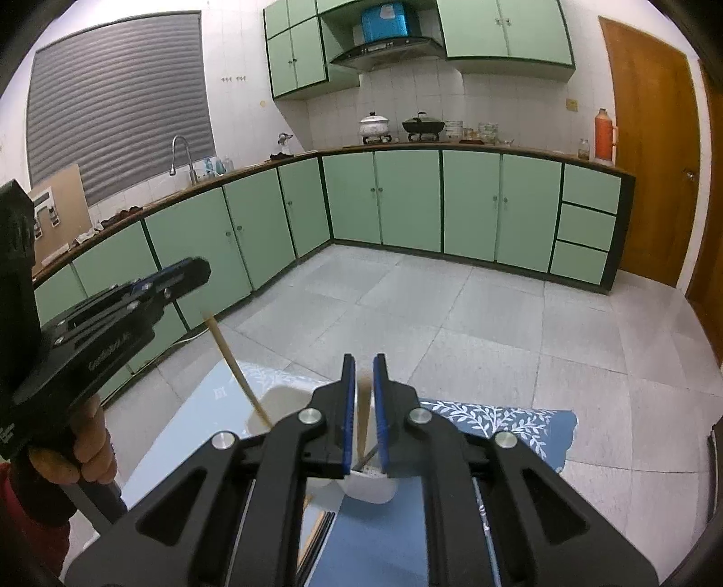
Camera distance of the blue mat at 497,420? -> 32 centimeters
Pixel 546,146 is how far from the camera? -> 142 centimeters
Checking: how far is the holder at 368,490 from the blue mat at 497,420? -> 21 centimeters
So how far away from us is pixel 526,86 in this picture? -> 125 centimeters
distance camera the holder at 368,490 -> 22 centimeters
